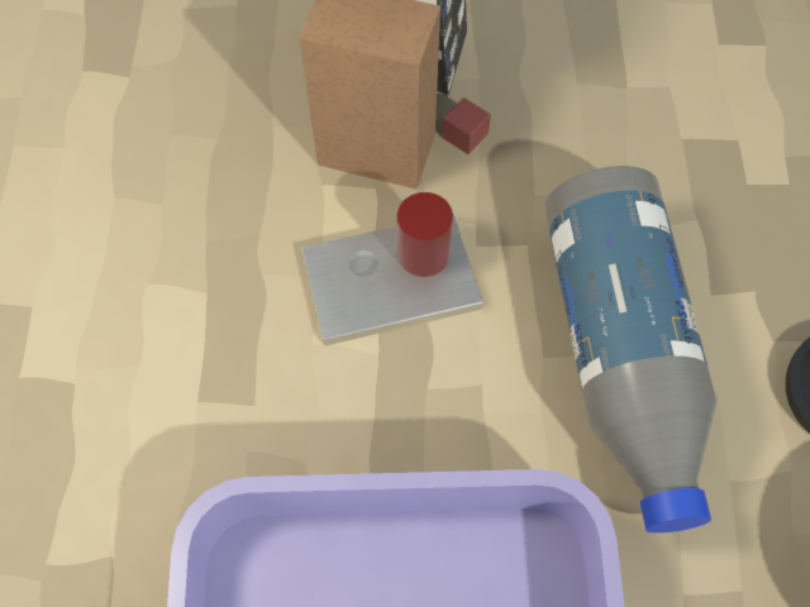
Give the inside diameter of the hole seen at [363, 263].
About 0.016 m.
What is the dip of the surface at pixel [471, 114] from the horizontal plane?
About 0°.
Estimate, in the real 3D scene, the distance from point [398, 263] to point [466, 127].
About 0.092 m.
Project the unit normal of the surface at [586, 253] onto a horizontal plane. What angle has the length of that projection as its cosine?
About 47°.
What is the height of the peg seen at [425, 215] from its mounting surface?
About 0.040 m.
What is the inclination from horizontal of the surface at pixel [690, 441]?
About 38°.
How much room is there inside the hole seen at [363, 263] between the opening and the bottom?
About 0.005 m.
